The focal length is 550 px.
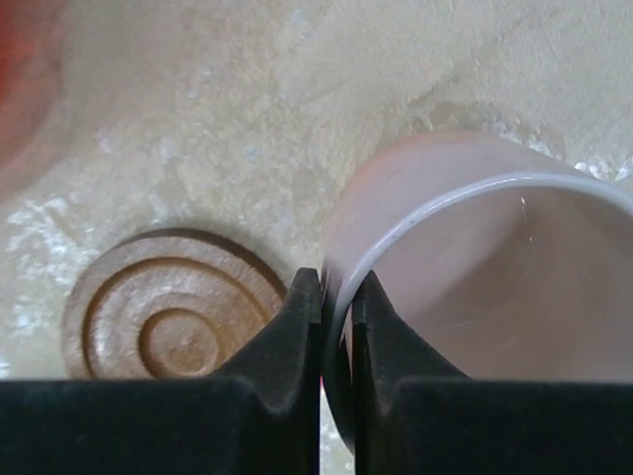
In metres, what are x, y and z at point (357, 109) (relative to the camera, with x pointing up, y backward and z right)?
(0.053, -0.228, 0.017)

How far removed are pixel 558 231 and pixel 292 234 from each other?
0.368ft

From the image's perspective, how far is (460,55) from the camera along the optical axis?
0.716 feet

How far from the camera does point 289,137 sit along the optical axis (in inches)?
9.17

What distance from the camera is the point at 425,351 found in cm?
8.9

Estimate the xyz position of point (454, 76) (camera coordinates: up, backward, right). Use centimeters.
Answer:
(6.6, -22.1, 5.7)

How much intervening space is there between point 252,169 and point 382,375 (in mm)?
171

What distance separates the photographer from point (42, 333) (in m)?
0.268

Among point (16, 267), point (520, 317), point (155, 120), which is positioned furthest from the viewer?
point (16, 267)

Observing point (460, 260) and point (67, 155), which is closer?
point (460, 260)

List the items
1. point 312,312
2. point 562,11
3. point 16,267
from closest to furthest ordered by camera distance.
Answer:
point 312,312
point 562,11
point 16,267

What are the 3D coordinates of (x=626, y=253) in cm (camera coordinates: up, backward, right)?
(-0.5, -15.0, 8.8)

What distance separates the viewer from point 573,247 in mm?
172

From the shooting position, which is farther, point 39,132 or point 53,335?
point 53,335

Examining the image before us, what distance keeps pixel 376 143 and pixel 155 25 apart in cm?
10.3

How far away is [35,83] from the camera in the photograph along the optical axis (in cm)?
23.6

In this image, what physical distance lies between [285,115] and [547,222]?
0.113 m

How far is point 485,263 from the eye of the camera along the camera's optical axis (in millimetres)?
200

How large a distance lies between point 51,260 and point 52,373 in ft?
0.191

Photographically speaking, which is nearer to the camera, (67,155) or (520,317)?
(520,317)

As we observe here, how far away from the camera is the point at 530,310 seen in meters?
0.185

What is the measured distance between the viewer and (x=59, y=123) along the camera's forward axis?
24.0 centimetres
